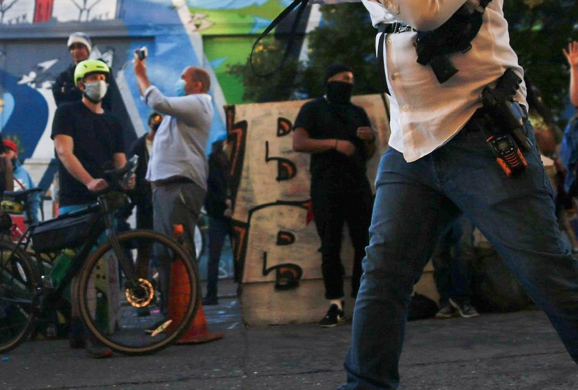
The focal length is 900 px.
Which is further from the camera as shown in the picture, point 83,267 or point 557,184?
point 557,184

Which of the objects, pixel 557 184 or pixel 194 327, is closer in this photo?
pixel 194 327

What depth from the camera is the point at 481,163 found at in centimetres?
274

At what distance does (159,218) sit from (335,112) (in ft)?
5.31

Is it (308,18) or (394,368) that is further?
(308,18)

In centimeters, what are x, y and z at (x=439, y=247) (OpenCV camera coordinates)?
(115, 40, 702)

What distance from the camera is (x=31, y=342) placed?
269 inches

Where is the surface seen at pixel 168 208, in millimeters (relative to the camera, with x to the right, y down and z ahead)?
(-867, 93, 6393)

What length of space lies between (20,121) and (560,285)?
14973mm

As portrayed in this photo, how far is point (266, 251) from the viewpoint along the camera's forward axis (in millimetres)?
7096

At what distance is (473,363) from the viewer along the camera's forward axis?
4776 millimetres

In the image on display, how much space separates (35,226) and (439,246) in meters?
3.10

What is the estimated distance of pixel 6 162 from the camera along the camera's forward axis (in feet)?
29.0

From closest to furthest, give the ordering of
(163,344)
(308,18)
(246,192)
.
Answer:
1. (163,344)
2. (246,192)
3. (308,18)

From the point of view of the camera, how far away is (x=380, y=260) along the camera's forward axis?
2840mm

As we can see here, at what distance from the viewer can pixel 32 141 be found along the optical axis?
16343 mm

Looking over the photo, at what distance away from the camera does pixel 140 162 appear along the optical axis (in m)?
8.59

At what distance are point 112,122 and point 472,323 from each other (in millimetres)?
2965

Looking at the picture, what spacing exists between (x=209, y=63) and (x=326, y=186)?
34.8 ft

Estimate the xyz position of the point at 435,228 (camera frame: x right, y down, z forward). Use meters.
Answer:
(0.46, 0.11, 2.92)

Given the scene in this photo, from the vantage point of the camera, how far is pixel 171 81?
54.9ft

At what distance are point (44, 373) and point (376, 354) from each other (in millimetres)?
3060

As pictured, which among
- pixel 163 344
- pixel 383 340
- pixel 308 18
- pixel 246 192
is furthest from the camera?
pixel 308 18
